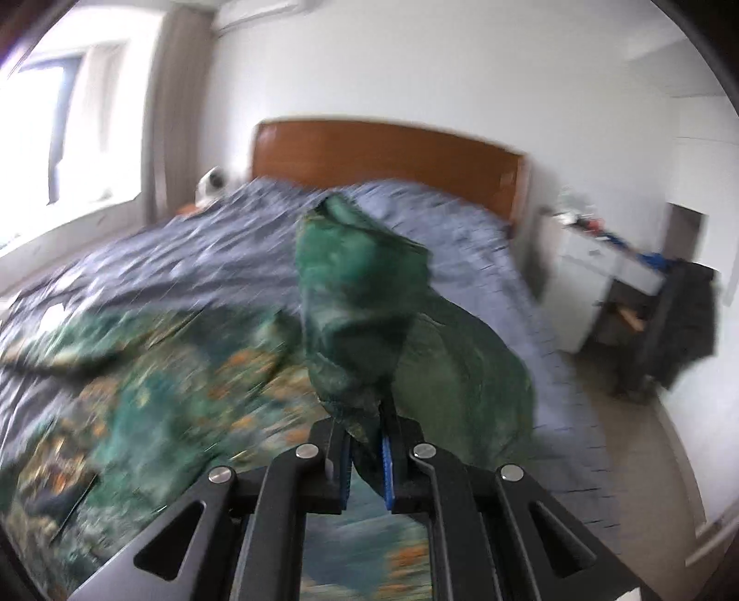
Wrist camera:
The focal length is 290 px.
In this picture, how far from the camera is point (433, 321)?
~6.6 inches.
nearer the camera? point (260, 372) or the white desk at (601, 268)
Point (260, 372).
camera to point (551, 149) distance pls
~49.2 inches.
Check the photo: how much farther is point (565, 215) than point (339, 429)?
~45.3 inches.
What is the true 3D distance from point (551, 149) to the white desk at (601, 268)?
~32.0 inches.
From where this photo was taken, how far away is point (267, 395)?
~12.8 inches.
